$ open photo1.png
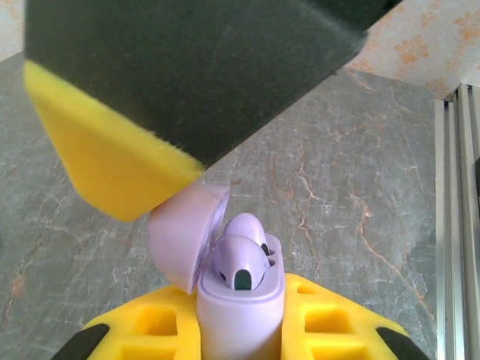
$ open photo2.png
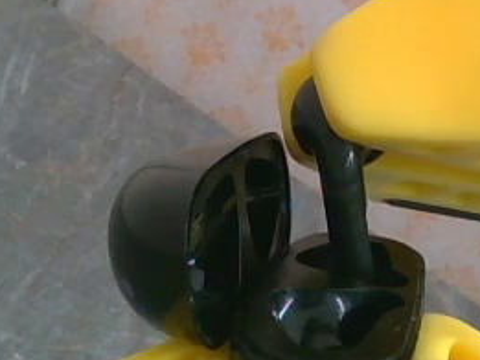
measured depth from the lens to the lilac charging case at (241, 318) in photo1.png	60 millimetres
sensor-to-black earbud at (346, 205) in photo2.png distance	97 millimetres
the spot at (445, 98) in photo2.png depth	90 millimetres
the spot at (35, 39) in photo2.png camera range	693 millimetres
